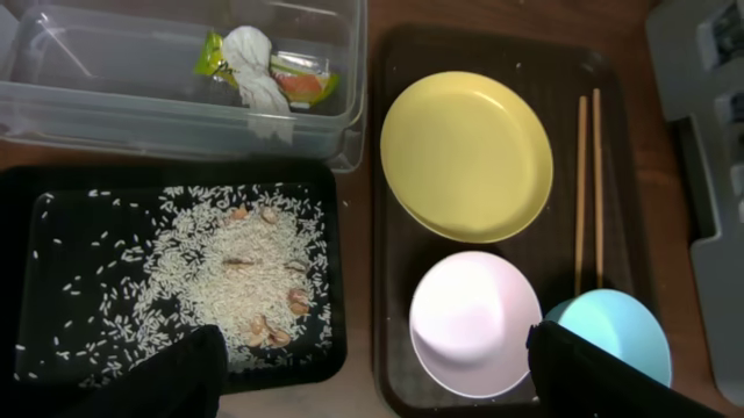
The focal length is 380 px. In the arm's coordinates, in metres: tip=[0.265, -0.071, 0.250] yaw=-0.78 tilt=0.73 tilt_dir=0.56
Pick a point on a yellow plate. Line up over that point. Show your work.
Yellow plate: pixel (466, 146)
Going straight down, the gripper lands at: (318, 316)
Offset right in the image: about 0.149 m
Offset up in the image: about 0.174 m
Image right, in the arm's axes = (cos(yaw), sin(yaw)) = (cos(-0.78), sin(-0.78)) = (0.711, -0.703)
Image up, in the arm's axes = (-sin(yaw), cos(yaw)) = (0.703, 0.711)
Move = offset right * image right + offset up * image up = 0.149 * (0.711, -0.703) + 0.174 * (0.703, 0.711) = (0.228, 0.019) m
New position = tip + move = (0.265, -0.071) + (0.228, 0.019) = (0.493, -0.052) m
Length of the move = sqrt(0.228^2 + 0.019^2) = 0.229 m
Already lined up (within 0.02 m)? 0.229 >= 0.02, so no
